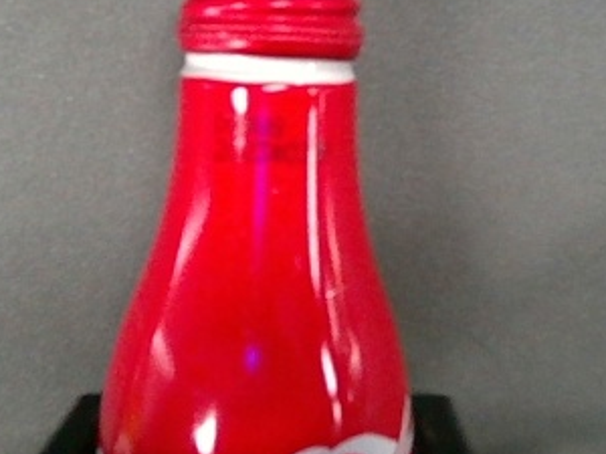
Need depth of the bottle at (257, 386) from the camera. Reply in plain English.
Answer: 104 millimeters or so.
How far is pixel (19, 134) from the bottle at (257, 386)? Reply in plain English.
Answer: Estimated: 74 millimeters.
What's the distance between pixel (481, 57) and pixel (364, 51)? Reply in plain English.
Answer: Approximately 22 millimeters.
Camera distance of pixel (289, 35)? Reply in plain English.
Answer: Looks like 106 millimeters.
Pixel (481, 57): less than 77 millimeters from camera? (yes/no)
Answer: No
